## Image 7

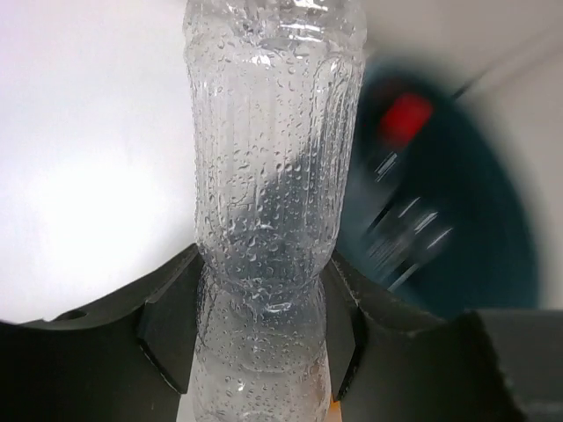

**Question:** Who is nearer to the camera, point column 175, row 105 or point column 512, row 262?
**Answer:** point column 512, row 262

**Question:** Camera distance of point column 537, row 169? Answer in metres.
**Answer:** 0.748

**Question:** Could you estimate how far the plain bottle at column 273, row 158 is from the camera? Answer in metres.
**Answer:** 0.100

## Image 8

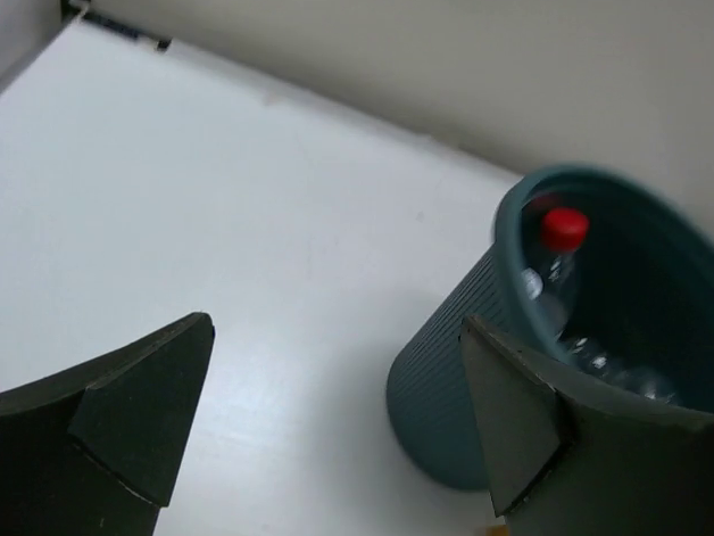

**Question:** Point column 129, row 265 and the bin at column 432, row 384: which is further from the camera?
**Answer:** point column 129, row 265

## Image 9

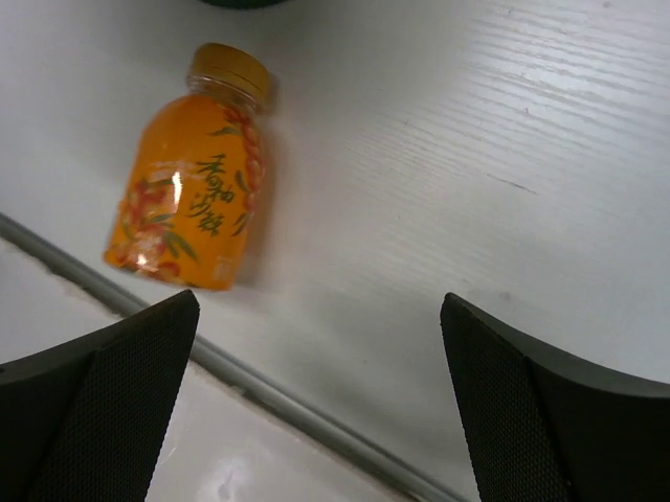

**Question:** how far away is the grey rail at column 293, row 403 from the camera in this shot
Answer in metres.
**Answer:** 0.236

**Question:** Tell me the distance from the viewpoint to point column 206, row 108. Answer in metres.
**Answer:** 0.183

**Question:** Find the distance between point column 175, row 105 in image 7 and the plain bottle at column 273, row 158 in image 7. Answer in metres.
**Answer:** 0.346

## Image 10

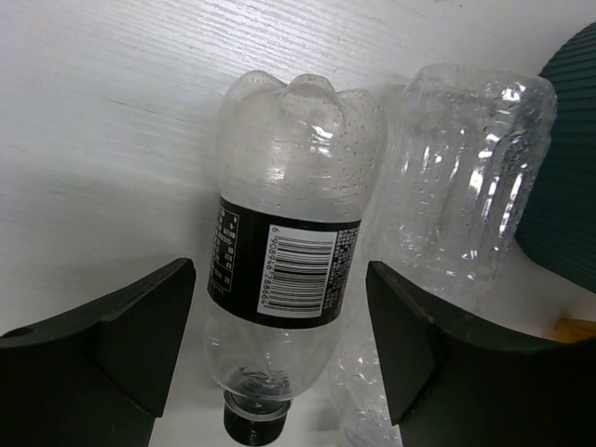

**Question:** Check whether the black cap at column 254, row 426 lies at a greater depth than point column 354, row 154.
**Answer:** yes

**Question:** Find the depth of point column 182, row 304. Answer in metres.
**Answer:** 0.138

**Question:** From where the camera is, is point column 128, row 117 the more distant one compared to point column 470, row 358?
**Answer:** yes

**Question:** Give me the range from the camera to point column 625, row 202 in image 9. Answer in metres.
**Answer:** 0.166

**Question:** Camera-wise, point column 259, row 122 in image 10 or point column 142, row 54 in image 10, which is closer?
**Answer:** point column 259, row 122 in image 10

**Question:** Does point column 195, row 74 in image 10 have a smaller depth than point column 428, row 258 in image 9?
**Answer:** yes

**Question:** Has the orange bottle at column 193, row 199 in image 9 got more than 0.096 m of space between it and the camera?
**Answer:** yes

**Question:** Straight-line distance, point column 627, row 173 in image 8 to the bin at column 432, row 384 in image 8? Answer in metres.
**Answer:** 0.604

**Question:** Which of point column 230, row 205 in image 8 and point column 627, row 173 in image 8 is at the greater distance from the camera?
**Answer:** point column 627, row 173 in image 8

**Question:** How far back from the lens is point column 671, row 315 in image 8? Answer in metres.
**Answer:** 0.363

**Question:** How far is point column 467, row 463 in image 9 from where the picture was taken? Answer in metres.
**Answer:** 0.203

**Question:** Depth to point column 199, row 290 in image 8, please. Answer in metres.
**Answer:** 0.446

